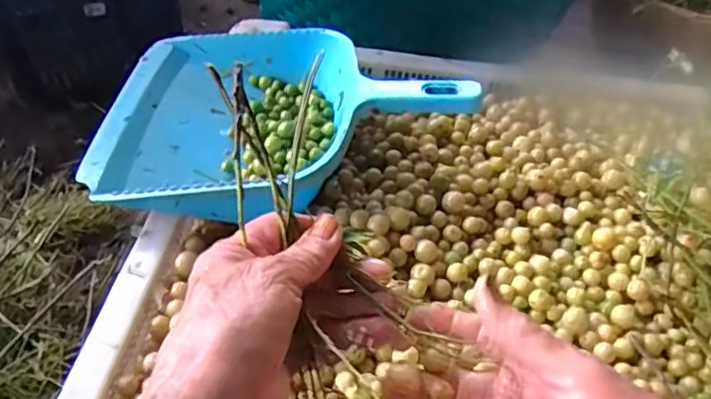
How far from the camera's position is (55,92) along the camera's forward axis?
3.222ft

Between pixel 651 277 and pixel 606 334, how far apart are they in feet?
0.258

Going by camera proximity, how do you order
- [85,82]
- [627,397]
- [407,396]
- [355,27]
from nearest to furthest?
1. [627,397]
2. [407,396]
3. [355,27]
4. [85,82]

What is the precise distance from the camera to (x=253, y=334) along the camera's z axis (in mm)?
233

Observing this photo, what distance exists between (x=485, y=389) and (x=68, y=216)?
0.687m

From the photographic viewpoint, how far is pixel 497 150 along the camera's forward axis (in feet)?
1.837

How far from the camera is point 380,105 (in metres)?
0.478

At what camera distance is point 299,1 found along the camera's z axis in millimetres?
745

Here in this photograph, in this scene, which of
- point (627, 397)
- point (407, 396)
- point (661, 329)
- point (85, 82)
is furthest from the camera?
point (85, 82)

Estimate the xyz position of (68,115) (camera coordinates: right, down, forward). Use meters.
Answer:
(-0.499, -0.146, 1.003)

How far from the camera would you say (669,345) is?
442 mm

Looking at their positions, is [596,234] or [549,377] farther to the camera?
[596,234]

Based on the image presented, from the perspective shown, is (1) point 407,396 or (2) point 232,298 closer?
(2) point 232,298

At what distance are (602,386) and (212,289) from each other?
0.171m

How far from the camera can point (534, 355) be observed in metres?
0.256

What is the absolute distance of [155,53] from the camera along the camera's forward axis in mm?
568

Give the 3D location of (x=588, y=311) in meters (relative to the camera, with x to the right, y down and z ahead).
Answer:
(0.187, 0.090, 0.465)

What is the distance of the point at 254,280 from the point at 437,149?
0.328 meters

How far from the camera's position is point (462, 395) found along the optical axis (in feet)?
1.012

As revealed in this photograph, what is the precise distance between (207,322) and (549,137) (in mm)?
444

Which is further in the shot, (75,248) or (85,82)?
(85,82)

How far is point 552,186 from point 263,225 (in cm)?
32.5

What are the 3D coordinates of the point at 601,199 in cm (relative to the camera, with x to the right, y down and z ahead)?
(22.7, 0.0, 53.5)
